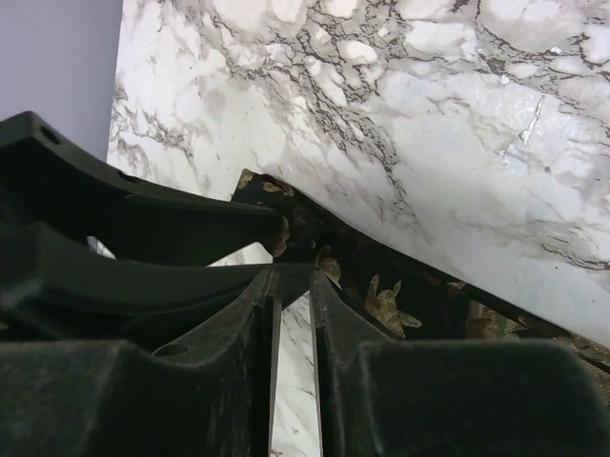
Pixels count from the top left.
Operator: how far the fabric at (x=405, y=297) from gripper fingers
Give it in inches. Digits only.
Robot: 2.1
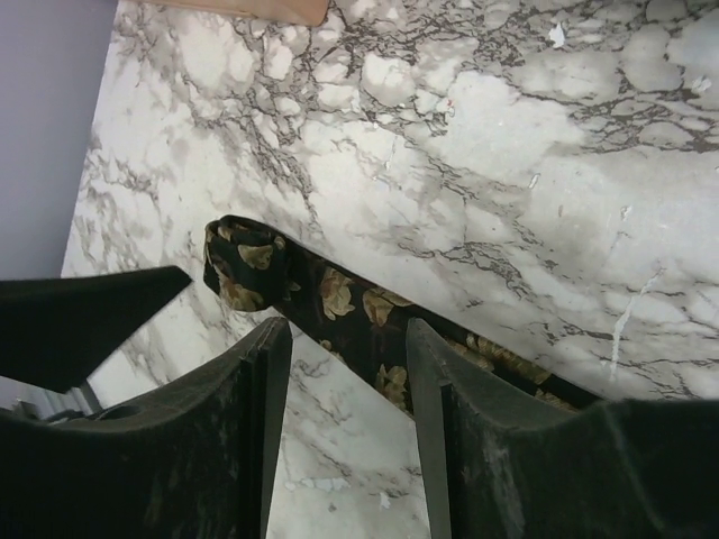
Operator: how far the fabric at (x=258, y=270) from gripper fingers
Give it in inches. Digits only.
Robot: 3.5
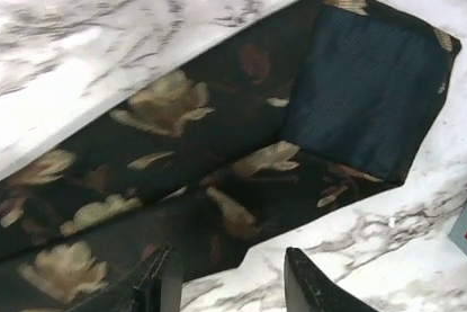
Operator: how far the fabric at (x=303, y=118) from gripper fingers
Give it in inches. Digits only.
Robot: 2.2
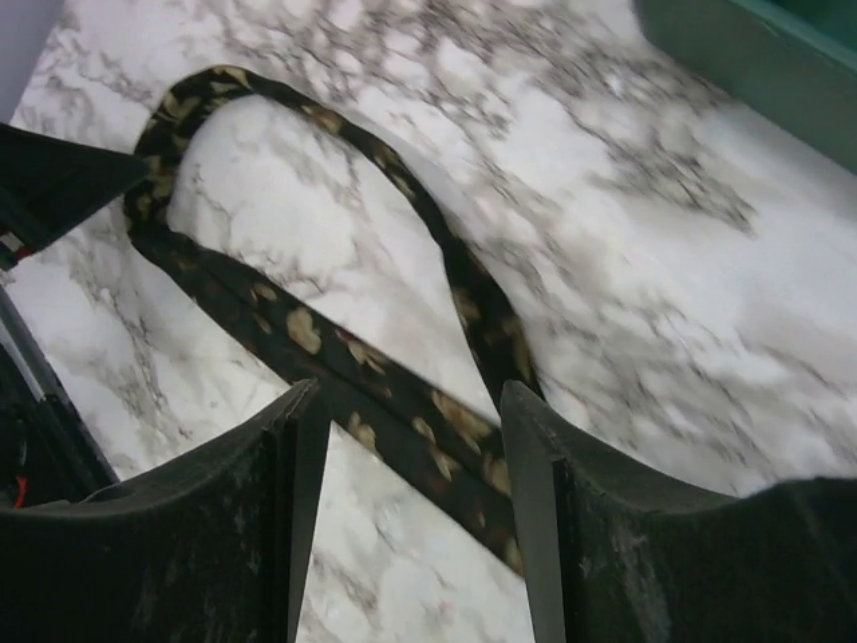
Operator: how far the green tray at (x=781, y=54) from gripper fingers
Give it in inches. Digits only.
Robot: 6.0
